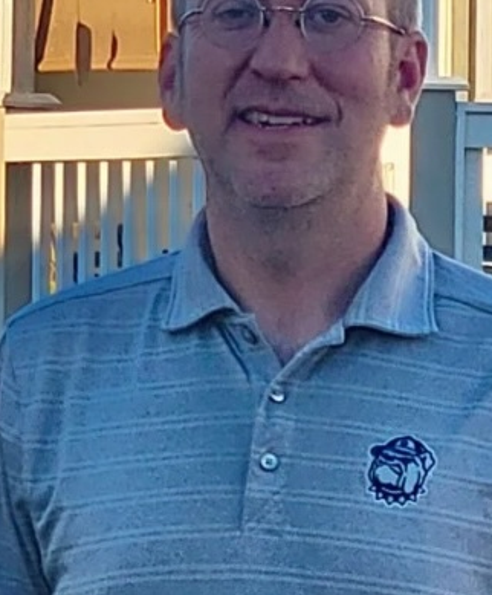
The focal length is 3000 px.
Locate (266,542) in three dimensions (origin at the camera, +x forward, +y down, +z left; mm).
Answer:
(2727, 222, -19)

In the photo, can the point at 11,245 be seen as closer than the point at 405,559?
No

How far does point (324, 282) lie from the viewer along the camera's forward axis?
2900 millimetres

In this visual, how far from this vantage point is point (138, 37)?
11.6 m

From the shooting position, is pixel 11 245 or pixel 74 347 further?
pixel 11 245

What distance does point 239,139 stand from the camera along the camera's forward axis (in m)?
2.87

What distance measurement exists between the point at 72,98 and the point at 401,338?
32.2 ft

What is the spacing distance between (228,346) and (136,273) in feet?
0.57

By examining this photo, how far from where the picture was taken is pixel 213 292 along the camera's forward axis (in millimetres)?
2892

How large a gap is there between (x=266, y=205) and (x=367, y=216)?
0.12 meters

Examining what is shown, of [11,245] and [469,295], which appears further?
[11,245]

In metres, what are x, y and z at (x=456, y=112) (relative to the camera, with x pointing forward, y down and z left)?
(8.97, -0.55, -0.63)

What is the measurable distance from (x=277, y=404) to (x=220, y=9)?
15.6 inches

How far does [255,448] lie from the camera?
2768 mm

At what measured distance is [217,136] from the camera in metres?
2.88

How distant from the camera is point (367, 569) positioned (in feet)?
8.86

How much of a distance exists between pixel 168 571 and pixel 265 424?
16cm

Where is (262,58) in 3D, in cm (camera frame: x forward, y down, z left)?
(287, -23, -2)

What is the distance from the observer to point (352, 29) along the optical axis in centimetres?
289

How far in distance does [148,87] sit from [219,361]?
31.2 ft

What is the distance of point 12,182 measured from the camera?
10.2m
